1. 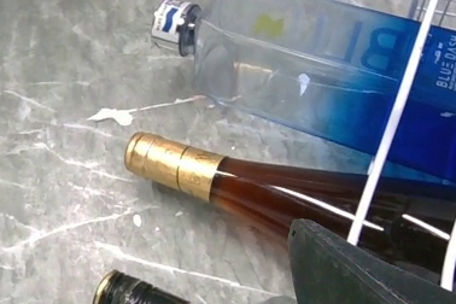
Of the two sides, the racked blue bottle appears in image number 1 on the right.
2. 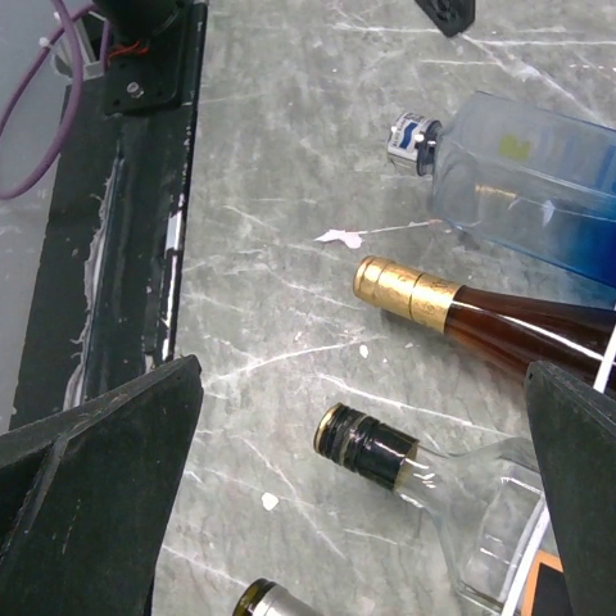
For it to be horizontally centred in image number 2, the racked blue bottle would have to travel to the left.
